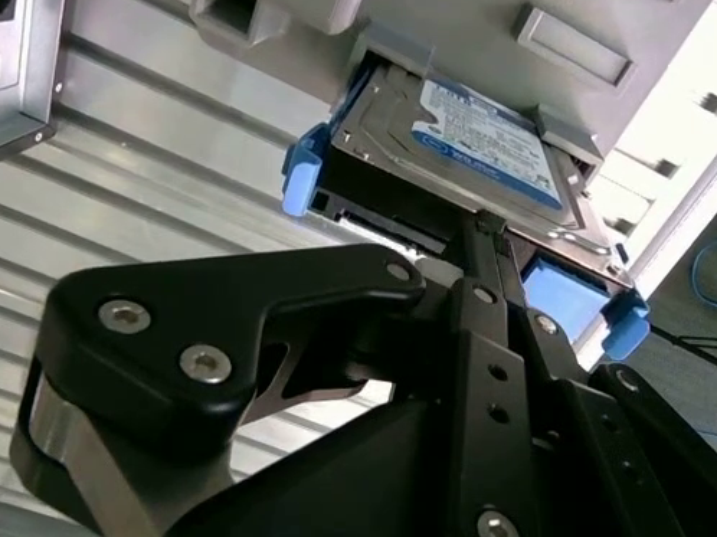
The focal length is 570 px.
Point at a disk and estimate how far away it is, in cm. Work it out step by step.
Pixel: (460, 144)
Endpoints: (359, 97), (593, 211)
Apparent span = √((593 - 359)² + (211 - 97)²) = 260 px
True span ≈ 9.5 cm
Distance = focal length × true span / apparent span = 570 × 9.5 / 260 = 20.8 cm
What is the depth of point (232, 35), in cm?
24.4
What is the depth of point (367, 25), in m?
0.275
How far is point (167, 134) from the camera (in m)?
0.315
